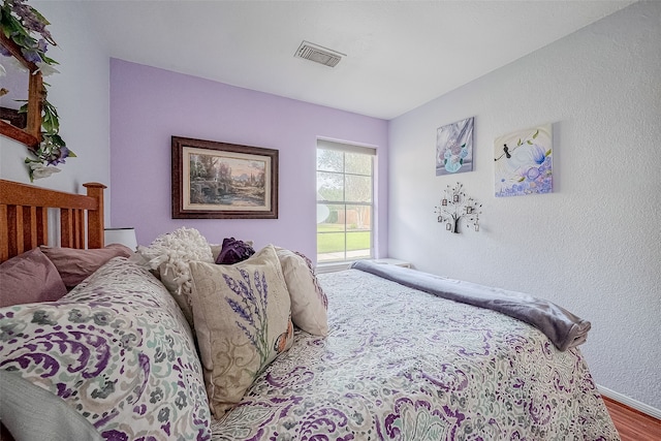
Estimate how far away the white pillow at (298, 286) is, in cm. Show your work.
Endpoints: (295, 252), (314, 335)
Physical span ≈ 35.8 cm
Apparent span = √((314 - 295)² + (335 - 252)²) = 85 px
Focal length ≈ 270 px
Depth = focal length · physical span / apparent span = 270 · 35.8 / 85 = 113.7 cm
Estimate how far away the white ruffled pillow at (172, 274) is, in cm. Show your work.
Endpoints: (136, 251), (192, 321)
Physical span ≈ 29.3 cm
Apparent span = √((192 - 136)² + (321 - 251)²) = 90 px
Depth = focal length · physical span / apparent span = 270 · 29.3 / 90 = 87.9 cm
